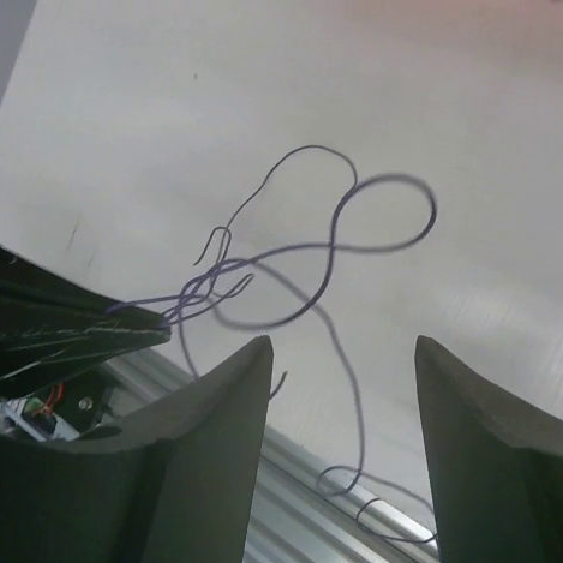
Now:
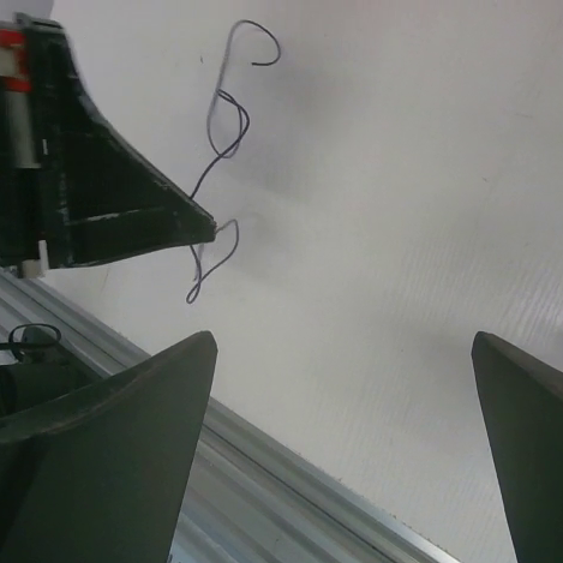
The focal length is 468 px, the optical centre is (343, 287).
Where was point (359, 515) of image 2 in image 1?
[317, 475]
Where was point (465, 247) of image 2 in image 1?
[415, 268]
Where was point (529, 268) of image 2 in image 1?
[462, 289]
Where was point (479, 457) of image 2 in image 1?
[414, 431]
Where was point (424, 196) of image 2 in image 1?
[385, 224]
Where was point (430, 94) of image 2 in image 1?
[396, 141]
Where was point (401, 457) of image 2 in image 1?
[354, 430]
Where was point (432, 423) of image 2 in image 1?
[380, 403]
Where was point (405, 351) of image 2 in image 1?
[362, 346]
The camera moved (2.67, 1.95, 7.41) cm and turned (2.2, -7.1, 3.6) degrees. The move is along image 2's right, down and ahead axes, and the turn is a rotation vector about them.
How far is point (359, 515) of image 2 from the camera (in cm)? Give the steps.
In image 1: (317, 475)
Lens distortion: small
Corrected for the turn = (317, 475) rotated by (-2.2, 7.1, -3.6) degrees = (388, 496)
Disparity in x = 388 - 359 = 29 px
Pixels from centre = 388 - 343 = 45 px
Depth = (focal length · move right - pixels from centre · move ahead) / disparity = (468 · 2.67 - 45 · 7.41) / 29 = (1249.56 - 333.45) / 29 = 916.11 / 29 = 31.6 cm
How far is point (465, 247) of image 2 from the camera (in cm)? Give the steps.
In image 1: (415, 268)
Lens distortion: small
Corrected for the turn = (415, 268) rotated by (-2.2, 7.1, -3.6) degrees = (475, 279)
Disparity in y = 279 - 247 = 32 px
Pixels from centre = 279 - 287 = -8 px
Depth = (focal length · move down - pixels from centre · move ahead) / disparity = (468 · 1.95 - (-8) · 7.41) / 32 = (912.6 - (-59.28)) / 32 = 971.88 / 32 = 30.4 cm
